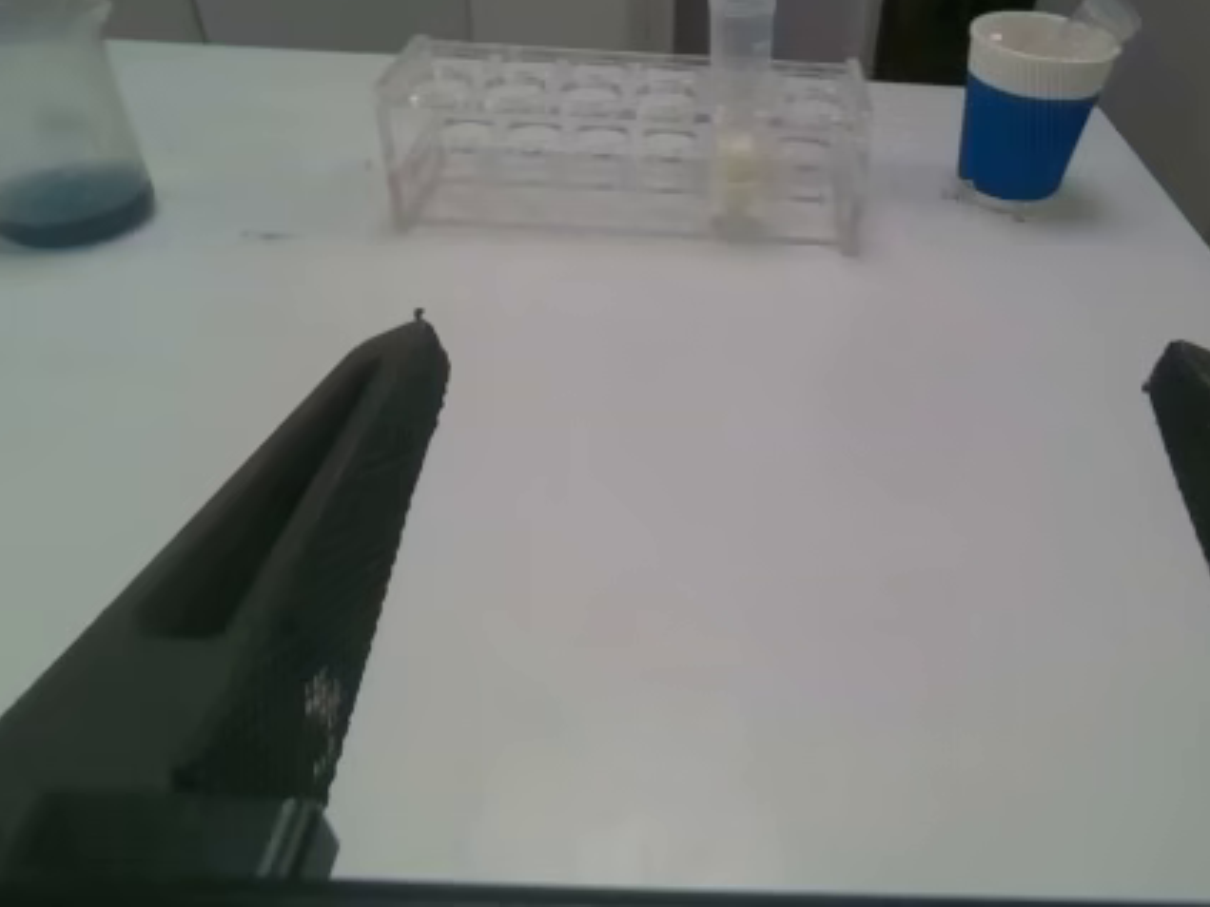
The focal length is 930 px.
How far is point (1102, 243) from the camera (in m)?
0.499
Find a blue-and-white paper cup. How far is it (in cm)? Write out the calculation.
Position in the image: (1043, 55)
Edge pixels: (1031, 200), (1047, 15)
Size in pixels = √((1047 - 1031)² + (200 - 15)²) = 186 px
Real size ≈ 10.1 cm
Depth = focal length × real size / size in pixels = 930 × 10.1 / 186 = 50.5 cm
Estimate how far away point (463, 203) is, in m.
0.485
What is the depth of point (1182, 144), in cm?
153.3
